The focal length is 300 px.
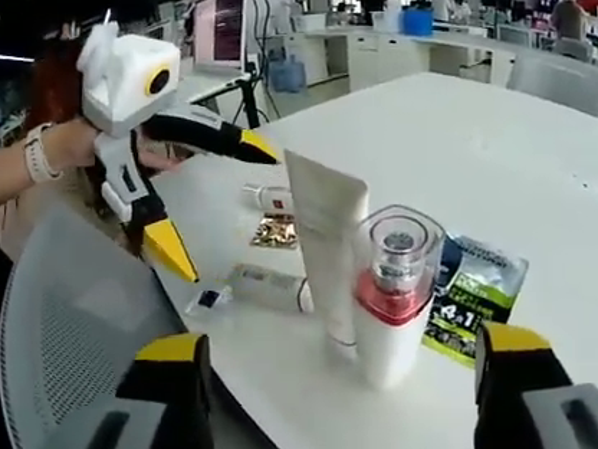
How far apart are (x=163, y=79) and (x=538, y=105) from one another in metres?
1.008

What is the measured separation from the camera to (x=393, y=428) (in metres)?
0.195

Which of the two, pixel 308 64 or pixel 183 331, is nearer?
pixel 183 331

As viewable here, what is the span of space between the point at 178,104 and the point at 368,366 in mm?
274

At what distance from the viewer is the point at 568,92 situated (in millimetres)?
688

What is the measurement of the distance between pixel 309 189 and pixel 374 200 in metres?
0.283

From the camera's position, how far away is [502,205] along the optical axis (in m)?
0.369

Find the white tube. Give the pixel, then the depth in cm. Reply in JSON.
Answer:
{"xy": [328, 235], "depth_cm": 17.0}

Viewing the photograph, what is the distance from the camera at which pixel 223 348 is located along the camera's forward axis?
0.923 feet

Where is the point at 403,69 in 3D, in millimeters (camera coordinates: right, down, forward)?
(929, -1420, 2402)

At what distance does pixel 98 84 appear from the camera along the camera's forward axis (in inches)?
6.68

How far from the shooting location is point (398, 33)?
2339 millimetres

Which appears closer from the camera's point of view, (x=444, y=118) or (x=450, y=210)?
(x=450, y=210)

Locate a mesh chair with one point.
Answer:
[58,328]

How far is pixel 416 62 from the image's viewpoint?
2.290 meters

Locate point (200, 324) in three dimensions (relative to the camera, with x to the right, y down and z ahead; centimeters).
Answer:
(-10.9, 10.9, 30.7)

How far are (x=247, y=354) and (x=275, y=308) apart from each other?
0.197 feet

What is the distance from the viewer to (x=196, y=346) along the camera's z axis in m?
0.099

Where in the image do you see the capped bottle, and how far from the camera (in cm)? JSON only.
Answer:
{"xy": [390, 300], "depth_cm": 14.8}

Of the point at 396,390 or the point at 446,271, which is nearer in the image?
the point at 396,390
